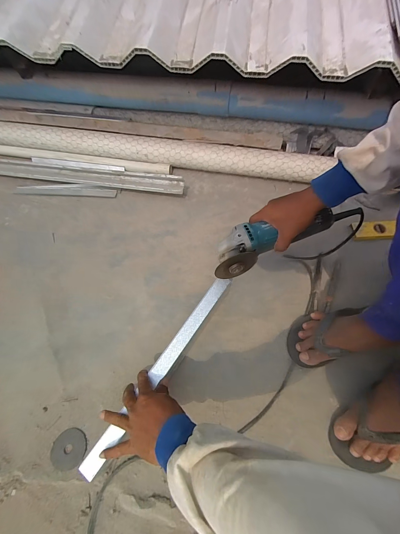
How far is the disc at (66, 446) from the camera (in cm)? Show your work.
Edges: (69, 428), (69, 470)
Real span ≈ 8.2 cm
Apparent span = 470 − 428 = 42 px
Focal length ≈ 240 px
Depth = focal length × real span ÷ apparent span = 240 × 8.2 ÷ 42 = 46.9 cm
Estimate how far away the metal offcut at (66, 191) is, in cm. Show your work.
Edges: (16, 188), (117, 192)
Real span ≈ 31.6 cm
Apparent span = √((117 − 16)² + (192 − 188)²) = 101 px
Depth = focal length × real span ÷ apparent span = 240 × 31.6 ÷ 101 = 75.1 cm
